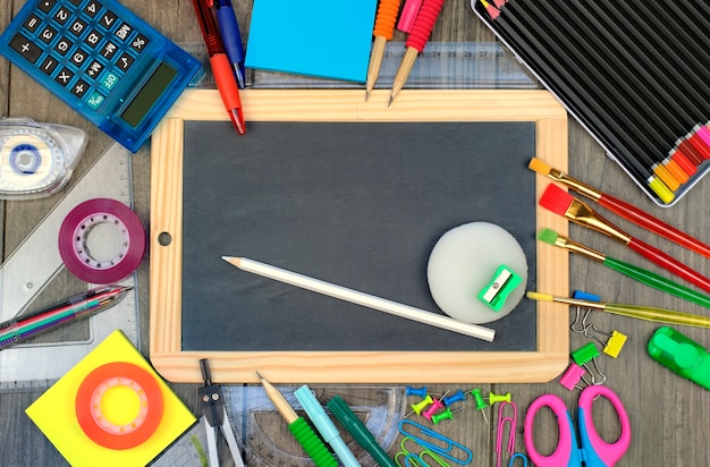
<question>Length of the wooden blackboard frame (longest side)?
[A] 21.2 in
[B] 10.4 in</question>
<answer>B</answer>
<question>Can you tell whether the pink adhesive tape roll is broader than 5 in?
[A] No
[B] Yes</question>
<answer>A</answer>
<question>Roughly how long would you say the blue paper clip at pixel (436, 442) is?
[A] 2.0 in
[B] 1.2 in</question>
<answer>A</answer>
